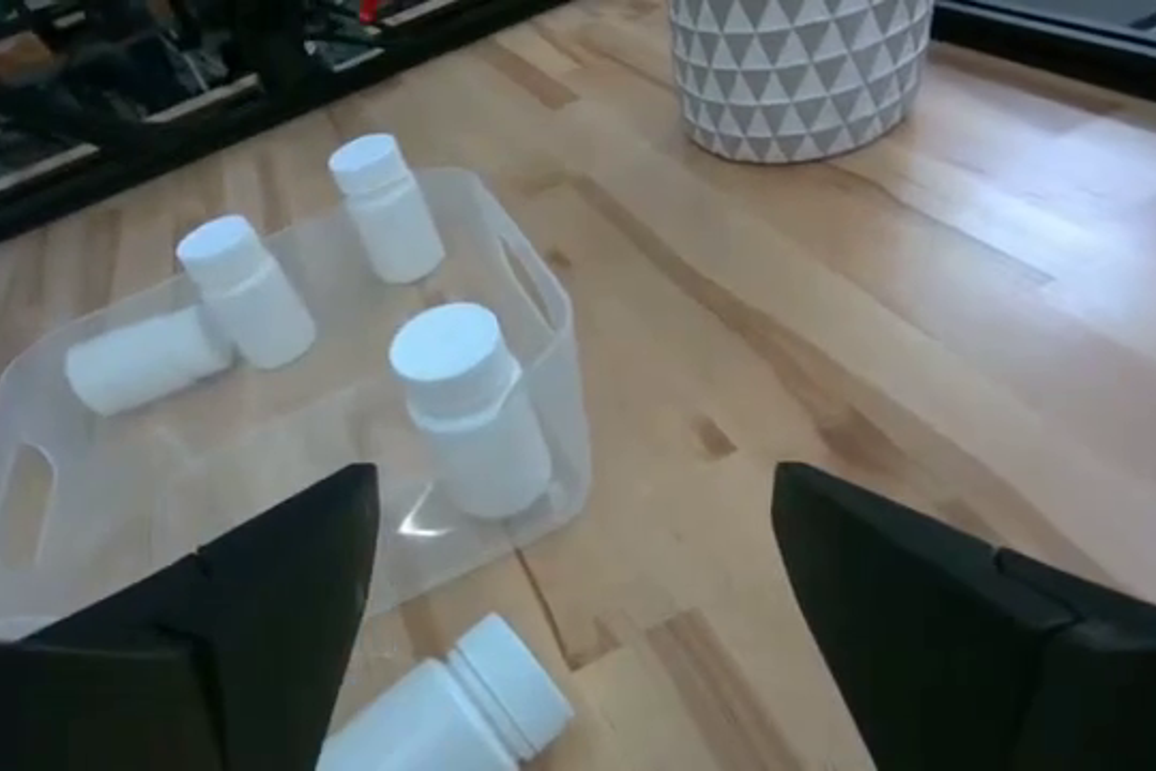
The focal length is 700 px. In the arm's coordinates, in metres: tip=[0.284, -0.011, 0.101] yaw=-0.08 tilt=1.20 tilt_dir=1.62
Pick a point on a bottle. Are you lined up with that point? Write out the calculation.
Bottle: pixel (386, 202)
Going straight down, the gripper lands at: (701, 755)
Offset right in the picture ≈ -0.105 m
Offset up in the picture ≈ 0.251 m
Picture right, in the arm's axes = (cos(yaw), sin(yaw)) = (cos(-0.08), sin(-0.08)) = (0.997, -0.080)
Picture up, in the arm's axes = (-sin(yaw), cos(yaw)) = (0.080, 0.997)
Move = offset right × picture right + offset up × picture up = -0.105 × (0.997, -0.080) + 0.251 × (0.080, 0.997) = (-0.085, 0.259) m
Target = tip + move = (0.284, -0.011) + (-0.085, 0.259) = (0.199, 0.248) m
Length of the move = √((-0.085)² + 0.259²) = 0.273 m
Lined up (within 0.02 m)? 0.273 ≥ 0.02, so no
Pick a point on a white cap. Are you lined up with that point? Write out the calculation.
White cap: pixel (367, 163)
Going straight down, the gripper lands at: (701, 755)
Offset right in the picture ≈ -0.107 m
Offset up in the picture ≈ 0.252 m
Picture right, in the arm's axes = (cos(yaw), sin(yaw)) = (cos(-0.08), sin(-0.08)) = (0.997, -0.080)
Picture up, in the arm's axes = (-sin(yaw), cos(yaw)) = (0.080, 0.997)
Move = offset right × picture right + offset up × picture up = -0.107 × (0.997, -0.080) + 0.252 × (0.080, 0.997) = (-0.087, 0.260) m
Target = tip + move = (0.284, -0.011) + (-0.087, 0.260) = (0.197, 0.249) m
Length of the move = √((-0.087)² + 0.260²) = 0.274 m
Lined up (within 0.02 m)? 0.274 ≥ 0.02, so no
